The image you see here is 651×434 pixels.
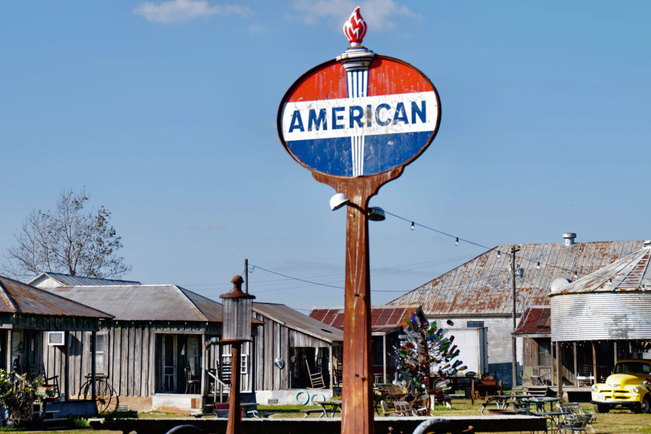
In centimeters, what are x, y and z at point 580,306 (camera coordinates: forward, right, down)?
(2914, 755, 265)

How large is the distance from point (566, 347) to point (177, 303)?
19.3 m

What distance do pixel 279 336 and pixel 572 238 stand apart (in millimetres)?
22338

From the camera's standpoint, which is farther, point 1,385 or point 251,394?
point 251,394

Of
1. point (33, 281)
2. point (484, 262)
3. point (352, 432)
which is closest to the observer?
point (352, 432)

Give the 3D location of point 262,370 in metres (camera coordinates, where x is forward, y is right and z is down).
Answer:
(36.26, -2.31, 5.61)

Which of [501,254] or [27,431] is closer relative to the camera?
[27,431]

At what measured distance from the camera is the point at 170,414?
2786 cm

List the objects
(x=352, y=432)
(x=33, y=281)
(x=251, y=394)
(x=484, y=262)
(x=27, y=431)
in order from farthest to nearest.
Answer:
(x=484, y=262)
(x=33, y=281)
(x=251, y=394)
(x=27, y=431)
(x=352, y=432)

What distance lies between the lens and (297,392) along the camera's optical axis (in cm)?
3466

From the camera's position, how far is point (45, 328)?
1004 inches

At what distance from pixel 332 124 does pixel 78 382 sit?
2310 cm

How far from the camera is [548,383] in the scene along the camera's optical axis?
41.8m

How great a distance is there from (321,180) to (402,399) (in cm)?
1663

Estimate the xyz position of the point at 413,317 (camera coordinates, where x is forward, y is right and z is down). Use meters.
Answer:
(27.74, 2.46, 2.83)

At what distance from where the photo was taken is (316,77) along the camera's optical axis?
37.8ft

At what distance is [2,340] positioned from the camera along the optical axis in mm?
27368

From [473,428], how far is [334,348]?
24524mm

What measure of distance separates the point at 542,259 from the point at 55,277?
25.6 meters

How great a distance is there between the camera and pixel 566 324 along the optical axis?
29582mm

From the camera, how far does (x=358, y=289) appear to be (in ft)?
35.4

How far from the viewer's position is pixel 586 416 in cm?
1846

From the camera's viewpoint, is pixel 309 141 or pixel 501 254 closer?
pixel 309 141
